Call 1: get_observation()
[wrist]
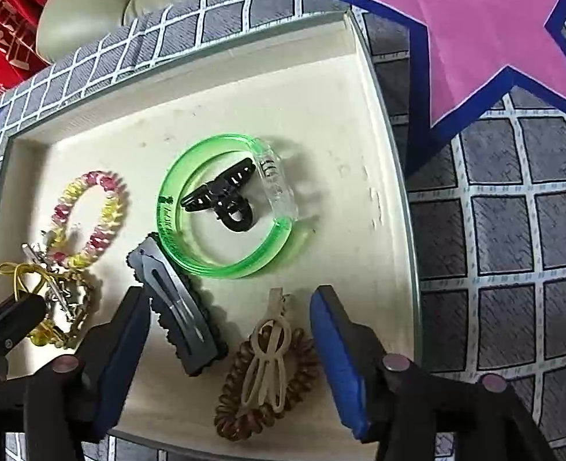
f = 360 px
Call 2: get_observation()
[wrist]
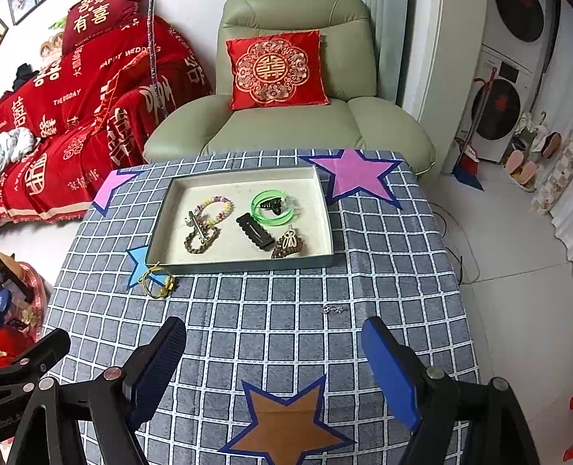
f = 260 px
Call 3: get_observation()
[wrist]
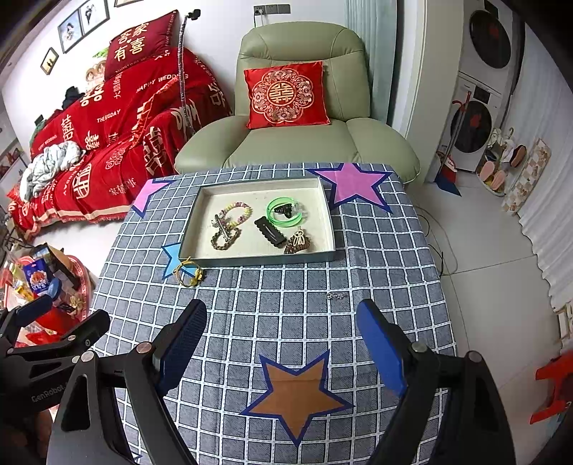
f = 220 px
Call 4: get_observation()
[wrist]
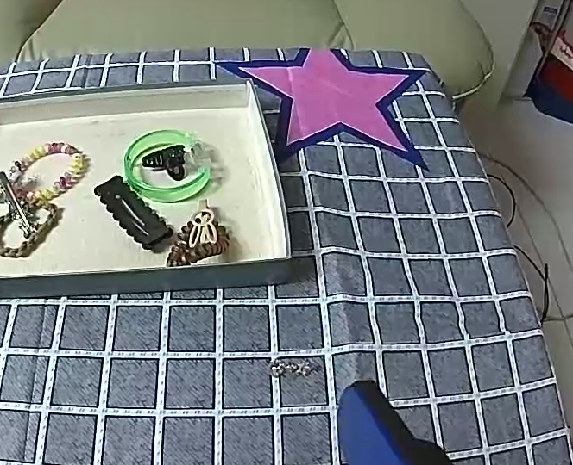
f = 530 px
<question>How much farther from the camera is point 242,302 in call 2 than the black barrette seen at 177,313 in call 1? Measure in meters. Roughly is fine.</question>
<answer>0.18 metres.</answer>
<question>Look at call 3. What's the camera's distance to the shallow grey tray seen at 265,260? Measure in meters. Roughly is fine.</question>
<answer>0.39 metres.</answer>
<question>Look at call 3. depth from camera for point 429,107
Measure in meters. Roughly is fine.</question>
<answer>0.81 metres.</answer>
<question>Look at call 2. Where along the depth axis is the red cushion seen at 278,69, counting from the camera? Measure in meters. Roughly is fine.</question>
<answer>0.91 metres.</answer>
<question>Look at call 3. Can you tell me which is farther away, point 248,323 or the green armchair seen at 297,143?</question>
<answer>The green armchair seen at 297,143.</answer>
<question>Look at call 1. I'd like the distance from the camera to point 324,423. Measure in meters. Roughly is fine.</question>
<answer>0.15 metres.</answer>
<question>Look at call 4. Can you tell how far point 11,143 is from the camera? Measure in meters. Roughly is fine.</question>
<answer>0.46 metres.</answer>
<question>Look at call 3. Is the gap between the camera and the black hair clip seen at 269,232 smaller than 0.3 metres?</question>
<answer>No.</answer>
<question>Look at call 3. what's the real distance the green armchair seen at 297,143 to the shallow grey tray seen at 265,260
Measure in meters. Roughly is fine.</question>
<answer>0.62 metres.</answer>
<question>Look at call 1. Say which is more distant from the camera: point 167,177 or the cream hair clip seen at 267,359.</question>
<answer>Point 167,177.</answer>
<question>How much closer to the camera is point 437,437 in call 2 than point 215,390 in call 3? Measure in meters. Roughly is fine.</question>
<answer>0.23 metres.</answer>
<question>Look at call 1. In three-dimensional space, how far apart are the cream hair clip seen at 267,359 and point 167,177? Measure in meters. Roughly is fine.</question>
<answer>0.11 metres.</answer>
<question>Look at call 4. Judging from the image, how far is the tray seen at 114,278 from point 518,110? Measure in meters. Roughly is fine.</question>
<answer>1.52 metres.</answer>
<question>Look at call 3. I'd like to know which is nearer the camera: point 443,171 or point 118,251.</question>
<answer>Point 118,251.</answer>
